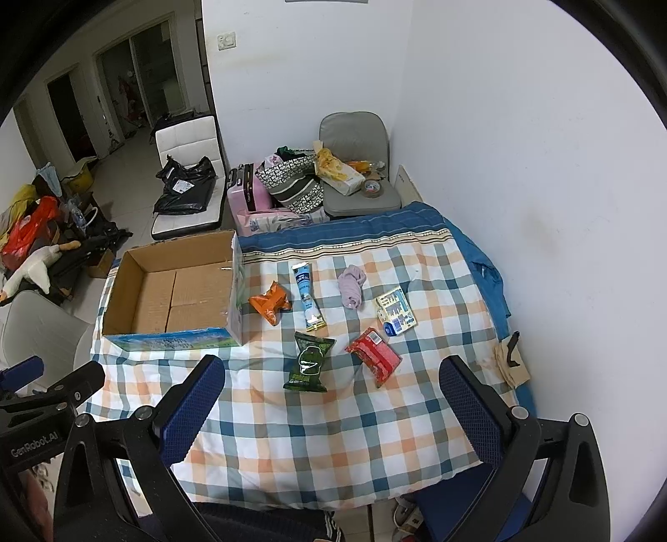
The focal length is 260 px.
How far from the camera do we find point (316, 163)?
127.6 cm

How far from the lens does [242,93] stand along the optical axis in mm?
1015

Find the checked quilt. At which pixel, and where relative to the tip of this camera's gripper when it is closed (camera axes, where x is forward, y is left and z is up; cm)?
(342, 421), offset (31.4, -1.9, -23.1)

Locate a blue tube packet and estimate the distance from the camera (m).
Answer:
(307,296), 0.579 m

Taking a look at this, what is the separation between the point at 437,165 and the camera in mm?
882

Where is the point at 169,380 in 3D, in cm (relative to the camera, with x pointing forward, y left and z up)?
(44.9, 35.5, -21.2)

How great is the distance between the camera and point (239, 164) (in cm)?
138.2

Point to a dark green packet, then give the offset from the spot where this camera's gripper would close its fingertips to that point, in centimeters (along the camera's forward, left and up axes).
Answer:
[310, 363], offset (34.4, 4.2, -11.7)

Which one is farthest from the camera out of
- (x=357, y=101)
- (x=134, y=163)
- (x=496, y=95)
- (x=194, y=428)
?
(x=134, y=163)

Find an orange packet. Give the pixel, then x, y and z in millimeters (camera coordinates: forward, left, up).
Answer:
(270,308), at (539, 131, -55)

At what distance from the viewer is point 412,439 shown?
427mm

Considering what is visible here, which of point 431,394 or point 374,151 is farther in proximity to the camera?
point 374,151

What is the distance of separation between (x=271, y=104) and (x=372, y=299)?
3.914ft

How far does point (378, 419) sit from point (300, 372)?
0.182 m

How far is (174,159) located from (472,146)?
1.500 metres

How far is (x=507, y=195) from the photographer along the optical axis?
53.4cm

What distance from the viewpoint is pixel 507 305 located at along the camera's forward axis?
589 millimetres

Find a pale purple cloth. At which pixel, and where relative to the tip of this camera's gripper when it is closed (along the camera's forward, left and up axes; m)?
(352, 286), offset (0.447, -0.044, 0.028)

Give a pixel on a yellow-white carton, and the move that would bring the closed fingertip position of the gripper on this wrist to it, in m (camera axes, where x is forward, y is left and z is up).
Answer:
(396, 311), offset (0.405, -0.136, -0.025)

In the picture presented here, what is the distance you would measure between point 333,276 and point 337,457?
1.351 ft

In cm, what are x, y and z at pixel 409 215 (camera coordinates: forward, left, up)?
(73.0, -23.4, 20.2)

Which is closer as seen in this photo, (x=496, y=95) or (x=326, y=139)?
(x=496, y=95)

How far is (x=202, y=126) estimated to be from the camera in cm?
108.8
